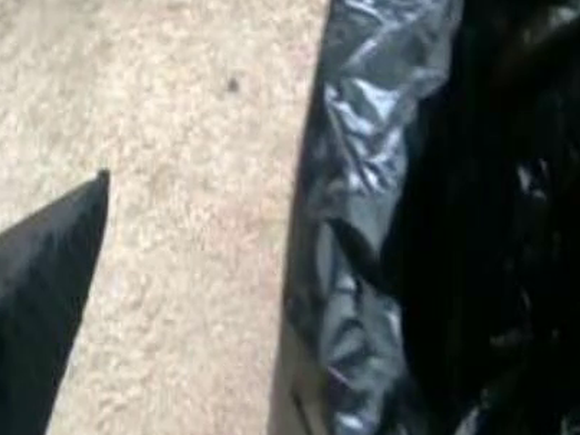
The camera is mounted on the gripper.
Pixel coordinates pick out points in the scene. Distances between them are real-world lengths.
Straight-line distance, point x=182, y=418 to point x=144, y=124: 5 inches.
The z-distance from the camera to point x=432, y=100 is 5 inches.
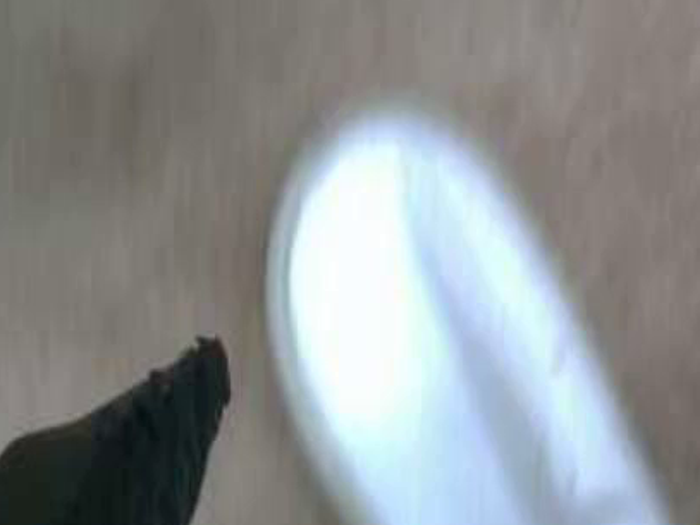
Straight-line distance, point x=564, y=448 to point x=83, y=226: 7 inches.
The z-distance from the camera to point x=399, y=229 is 12 inches.
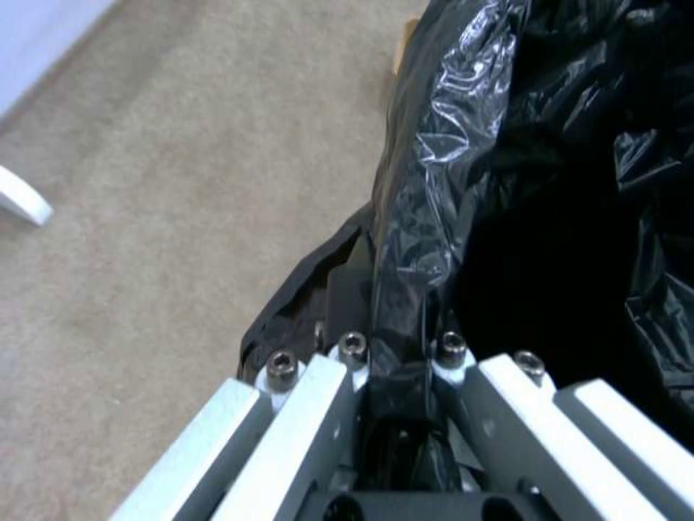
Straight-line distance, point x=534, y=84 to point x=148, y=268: 20 inches.
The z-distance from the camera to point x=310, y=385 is 3 inches.
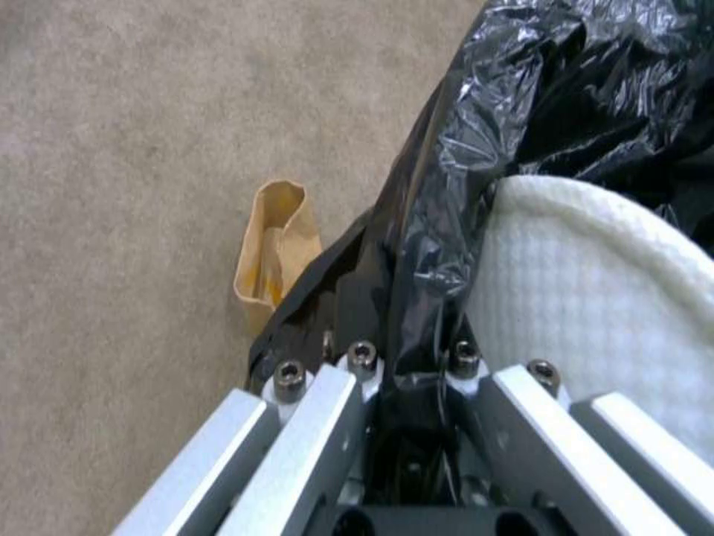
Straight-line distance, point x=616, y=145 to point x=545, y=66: 2 inches.
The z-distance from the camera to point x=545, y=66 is 5 inches.
